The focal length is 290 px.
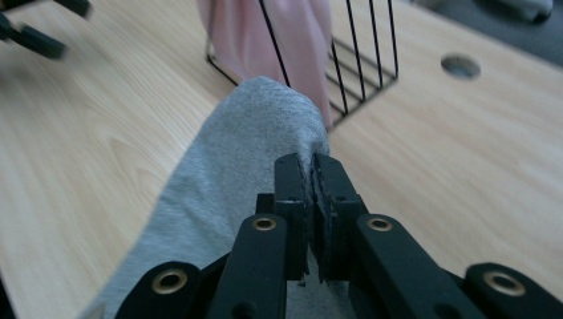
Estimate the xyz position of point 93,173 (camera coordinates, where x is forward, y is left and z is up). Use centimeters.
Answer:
(28.8, 18.8, -1.4)

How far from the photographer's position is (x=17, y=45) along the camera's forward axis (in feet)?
1.335

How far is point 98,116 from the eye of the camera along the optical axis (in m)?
0.330

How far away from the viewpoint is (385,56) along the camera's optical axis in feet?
1.263

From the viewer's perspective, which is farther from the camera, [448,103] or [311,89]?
[448,103]

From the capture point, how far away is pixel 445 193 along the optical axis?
0.273 metres

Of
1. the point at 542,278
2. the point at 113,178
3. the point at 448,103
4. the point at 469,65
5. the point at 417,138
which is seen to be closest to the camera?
the point at 542,278

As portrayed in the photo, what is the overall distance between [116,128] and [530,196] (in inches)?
16.84

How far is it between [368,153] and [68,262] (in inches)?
11.42

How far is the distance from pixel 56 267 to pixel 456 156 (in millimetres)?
383

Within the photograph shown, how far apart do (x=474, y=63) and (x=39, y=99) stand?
1.813 feet

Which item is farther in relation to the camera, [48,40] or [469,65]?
[469,65]

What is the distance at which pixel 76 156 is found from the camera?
30.0cm

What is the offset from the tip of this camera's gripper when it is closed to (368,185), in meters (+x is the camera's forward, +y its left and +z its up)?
(0.165, -0.075, -0.018)

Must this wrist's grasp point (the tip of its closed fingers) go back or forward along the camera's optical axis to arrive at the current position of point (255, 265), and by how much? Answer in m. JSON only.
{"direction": "back", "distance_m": 0.056}

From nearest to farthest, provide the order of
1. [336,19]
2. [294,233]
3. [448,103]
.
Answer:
[294,233] → [448,103] → [336,19]

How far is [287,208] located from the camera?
7.9 cm

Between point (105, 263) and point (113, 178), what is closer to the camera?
point (105, 263)

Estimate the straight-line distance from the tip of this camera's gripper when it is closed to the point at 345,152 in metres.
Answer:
0.196

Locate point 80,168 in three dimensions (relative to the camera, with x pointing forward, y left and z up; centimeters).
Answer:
(29.2, 20.4, -0.9)

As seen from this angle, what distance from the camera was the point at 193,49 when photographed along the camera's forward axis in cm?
39.6

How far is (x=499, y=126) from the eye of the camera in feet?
1.039

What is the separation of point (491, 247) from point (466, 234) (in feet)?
0.069

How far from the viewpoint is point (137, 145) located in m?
0.306

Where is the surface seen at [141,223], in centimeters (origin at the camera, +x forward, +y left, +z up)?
(25.7, 12.5, -5.8)

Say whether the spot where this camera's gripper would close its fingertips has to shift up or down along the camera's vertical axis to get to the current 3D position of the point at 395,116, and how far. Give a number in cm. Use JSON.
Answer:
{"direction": "up", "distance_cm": 5.5}

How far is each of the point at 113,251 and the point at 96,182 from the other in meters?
0.078
